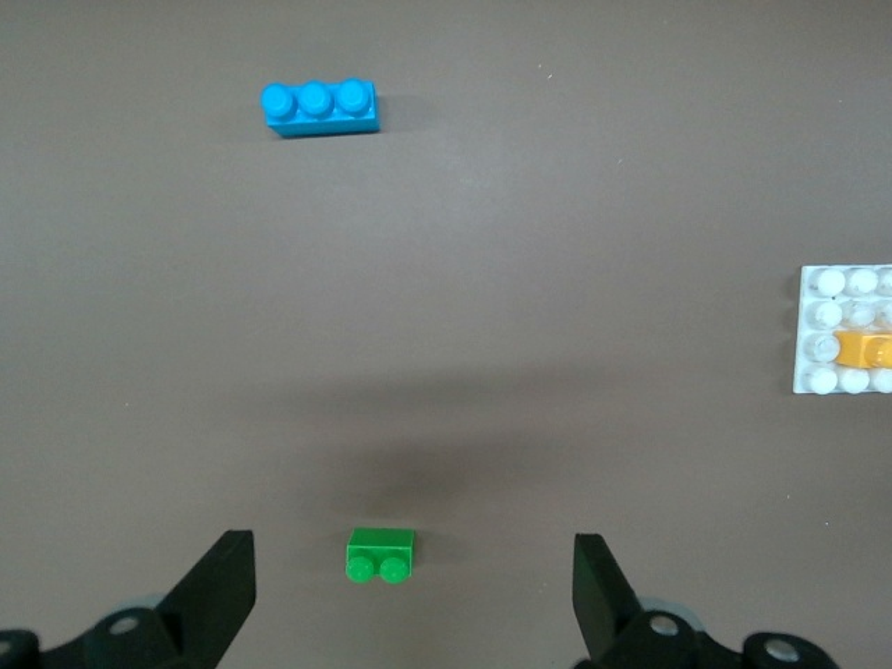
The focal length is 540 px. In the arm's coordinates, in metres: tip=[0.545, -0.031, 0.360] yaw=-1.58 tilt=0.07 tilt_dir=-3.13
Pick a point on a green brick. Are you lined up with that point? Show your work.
Green brick: at (379, 551)
Going straight down, the gripper lands at: (439, 343)
Error right in the image ~ -0.060 m
Error up in the image ~ -0.196 m
Image right, in the arm's axes = (cos(yaw), sin(yaw)) = (cos(-1.58), sin(-1.58)) = (-0.009, -1.000)
Image up, in the arm's axes = (-sin(yaw), cos(yaw)) = (1.000, -0.009)
Move = error right * image right + error up * image up = -0.060 * (-0.009, -1.000) + (-0.196) * (1.000, -0.009) = (-0.195, 0.062) m
New position = tip + move = (0.545, -0.031) + (-0.195, 0.062) = (0.350, 0.031) m
Distance to move = sqrt((-0.195)**2 + 0.062**2) = 0.205 m
Lined up (within 0.02 m)? 0.205 >= 0.02, so no
